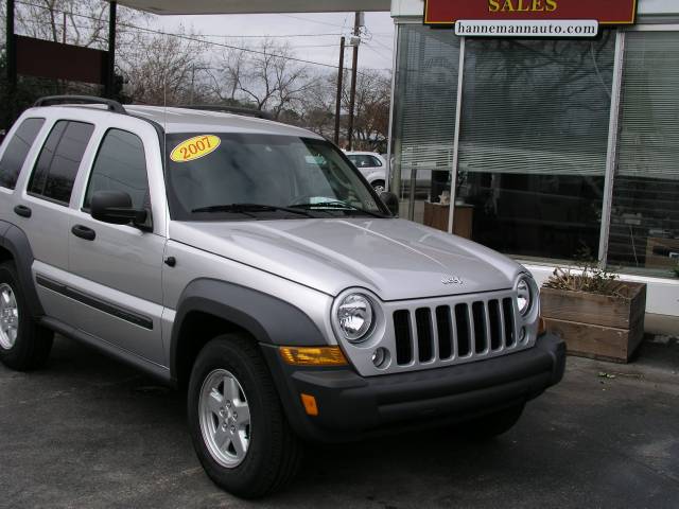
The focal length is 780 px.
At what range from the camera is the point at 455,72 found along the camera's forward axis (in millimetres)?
9445

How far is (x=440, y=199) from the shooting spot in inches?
381

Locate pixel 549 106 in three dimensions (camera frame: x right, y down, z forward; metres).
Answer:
(2.42, -1.71, 9.05)

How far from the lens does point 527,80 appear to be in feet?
30.0

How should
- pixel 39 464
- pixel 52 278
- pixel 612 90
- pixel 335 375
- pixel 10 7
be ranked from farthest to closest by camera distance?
pixel 10 7, pixel 612 90, pixel 52 278, pixel 39 464, pixel 335 375

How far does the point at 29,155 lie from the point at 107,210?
1944mm

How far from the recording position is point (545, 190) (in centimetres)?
911

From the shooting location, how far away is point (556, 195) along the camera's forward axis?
29.7ft

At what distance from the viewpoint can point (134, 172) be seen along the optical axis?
15.3 feet

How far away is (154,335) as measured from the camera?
4.24 m

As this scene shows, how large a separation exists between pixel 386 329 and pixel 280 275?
1.81ft

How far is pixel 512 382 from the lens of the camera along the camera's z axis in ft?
12.5

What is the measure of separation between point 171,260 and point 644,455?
297cm

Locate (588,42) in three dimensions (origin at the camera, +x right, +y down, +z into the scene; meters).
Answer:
(2.80, -2.38, 8.83)

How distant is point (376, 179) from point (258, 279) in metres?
18.3

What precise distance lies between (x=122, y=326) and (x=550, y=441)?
2.64 metres

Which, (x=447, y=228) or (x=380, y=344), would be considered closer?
(x=380, y=344)

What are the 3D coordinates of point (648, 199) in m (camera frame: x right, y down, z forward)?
(3.44, -0.61, 8.70)

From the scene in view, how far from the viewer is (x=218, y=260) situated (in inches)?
153

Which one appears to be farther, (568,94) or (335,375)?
(568,94)

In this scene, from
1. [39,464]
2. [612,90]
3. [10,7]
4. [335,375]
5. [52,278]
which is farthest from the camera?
[10,7]

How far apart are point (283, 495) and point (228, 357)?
745mm

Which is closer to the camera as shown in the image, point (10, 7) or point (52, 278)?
point (52, 278)
